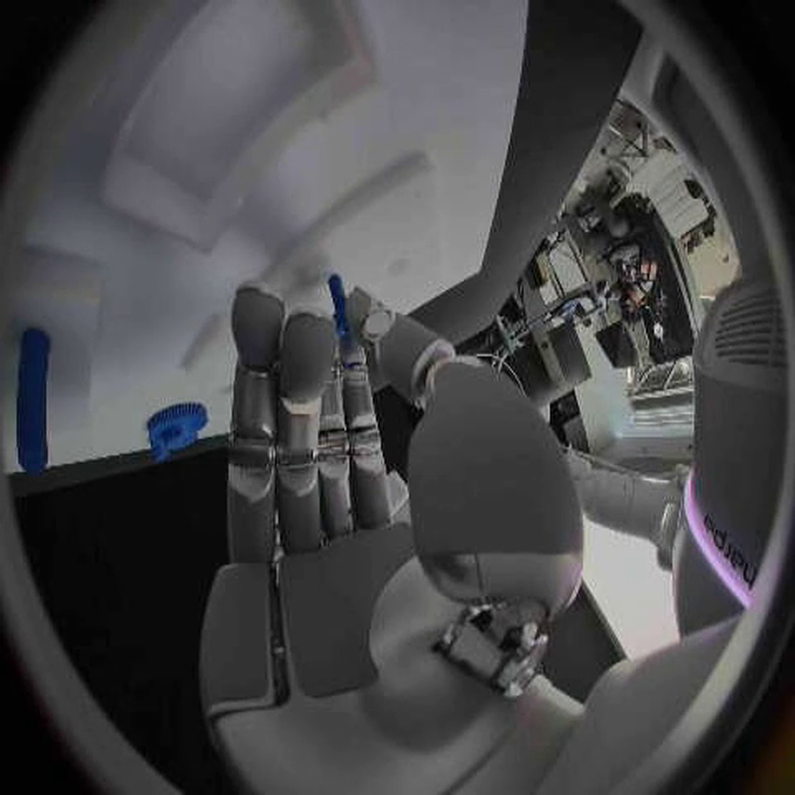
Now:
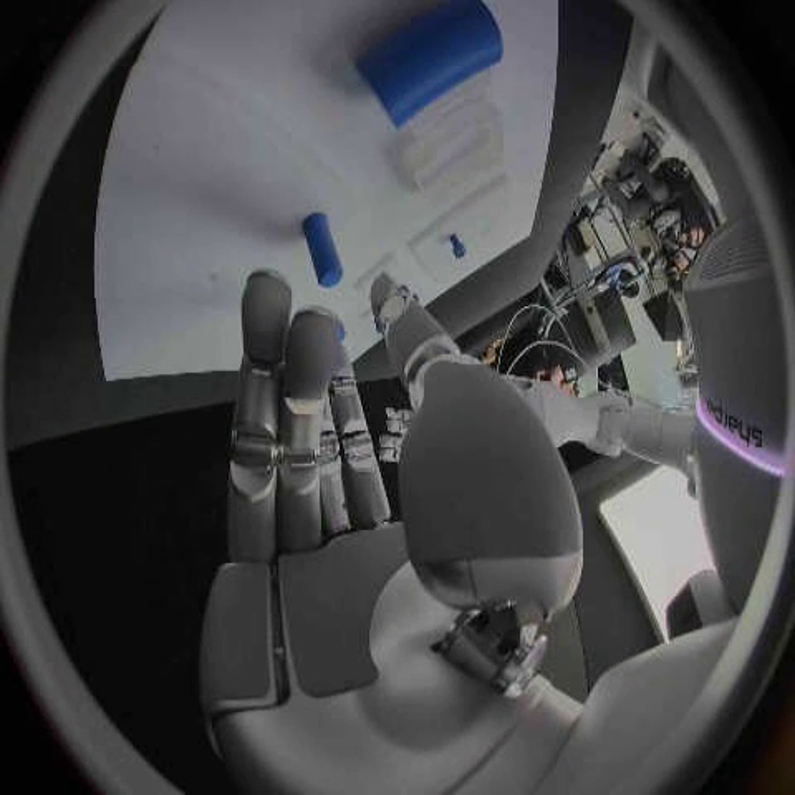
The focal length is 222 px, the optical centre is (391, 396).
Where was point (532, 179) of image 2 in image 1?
[486, 173]
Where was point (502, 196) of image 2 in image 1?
[425, 198]
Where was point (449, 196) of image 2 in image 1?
[294, 199]
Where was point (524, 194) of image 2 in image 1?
[470, 201]
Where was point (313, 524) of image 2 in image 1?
on the gripper
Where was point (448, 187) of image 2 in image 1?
[280, 181]
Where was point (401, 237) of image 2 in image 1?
[224, 290]
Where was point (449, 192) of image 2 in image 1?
[290, 192]
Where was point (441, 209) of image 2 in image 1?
[286, 229]
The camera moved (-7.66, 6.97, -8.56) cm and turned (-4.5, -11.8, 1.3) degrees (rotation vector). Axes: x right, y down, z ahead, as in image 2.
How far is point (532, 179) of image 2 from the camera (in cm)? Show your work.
Same point in image 1: (486, 173)
Lens distortion: too large to triangulate
Estimated depth: about 16.0 cm
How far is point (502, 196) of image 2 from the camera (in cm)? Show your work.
Same point in image 1: (425, 198)
Lens distortion: too large to triangulate
Estimated depth: about 17.2 cm
